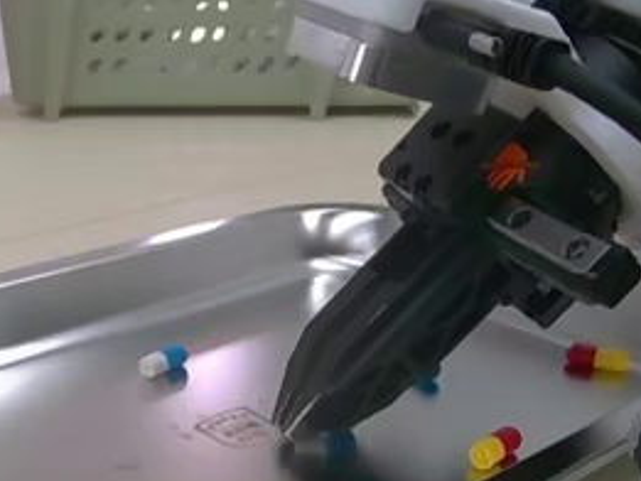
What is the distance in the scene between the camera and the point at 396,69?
8.68 inches

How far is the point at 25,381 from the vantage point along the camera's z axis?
0.306 metres

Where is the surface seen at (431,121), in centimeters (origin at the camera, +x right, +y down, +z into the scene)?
(2.9, -3.1, 27.0)

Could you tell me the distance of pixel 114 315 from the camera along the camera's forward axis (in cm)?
36.0

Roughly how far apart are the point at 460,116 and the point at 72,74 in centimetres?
55.1

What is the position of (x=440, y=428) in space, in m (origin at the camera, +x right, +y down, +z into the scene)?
(0.036, 0.056, 0.290)

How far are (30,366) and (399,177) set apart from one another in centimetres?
14.0

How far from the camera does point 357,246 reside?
0.414 meters

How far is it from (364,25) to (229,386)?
0.139 meters

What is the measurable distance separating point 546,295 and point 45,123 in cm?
56.0

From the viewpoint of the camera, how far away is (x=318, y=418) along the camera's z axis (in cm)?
26.4

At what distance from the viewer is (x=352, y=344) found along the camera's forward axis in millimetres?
258

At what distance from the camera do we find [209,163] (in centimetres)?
62.1

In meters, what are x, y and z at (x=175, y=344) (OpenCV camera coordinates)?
(-0.051, 0.037, 0.337)

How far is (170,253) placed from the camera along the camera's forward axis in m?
0.386

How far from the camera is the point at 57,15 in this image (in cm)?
72.9

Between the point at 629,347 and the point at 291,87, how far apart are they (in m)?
0.461
